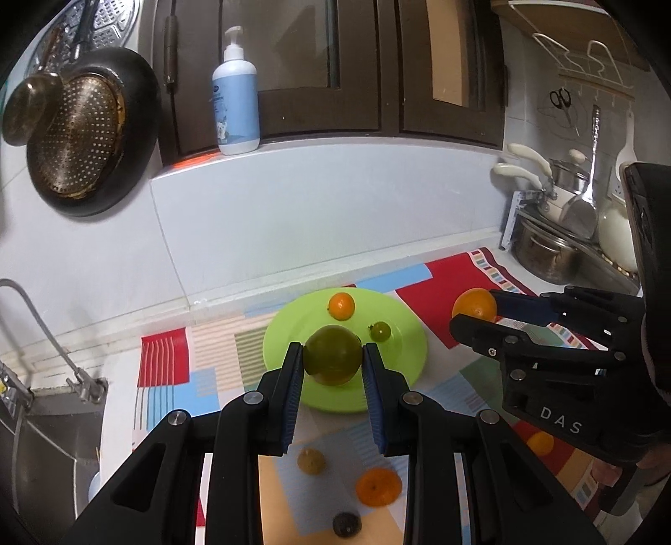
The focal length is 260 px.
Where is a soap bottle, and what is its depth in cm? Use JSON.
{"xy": [235, 97], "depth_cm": 23.9}
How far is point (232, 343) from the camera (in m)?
0.351
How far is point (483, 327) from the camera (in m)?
0.122
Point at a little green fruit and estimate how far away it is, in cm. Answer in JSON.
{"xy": [380, 331], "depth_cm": 33.6}
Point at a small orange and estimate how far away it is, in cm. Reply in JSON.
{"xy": [341, 305], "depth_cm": 36.8}
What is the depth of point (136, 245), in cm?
27.9
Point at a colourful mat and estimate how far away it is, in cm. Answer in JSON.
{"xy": [168, 361], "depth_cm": 31.4}
